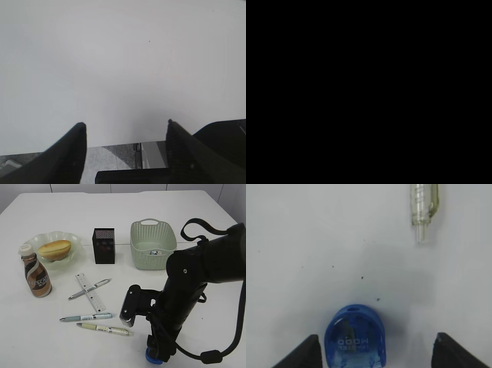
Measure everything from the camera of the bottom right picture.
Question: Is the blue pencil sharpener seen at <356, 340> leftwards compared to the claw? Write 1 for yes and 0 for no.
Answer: 1

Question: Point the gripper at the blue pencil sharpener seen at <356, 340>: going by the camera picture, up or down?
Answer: down

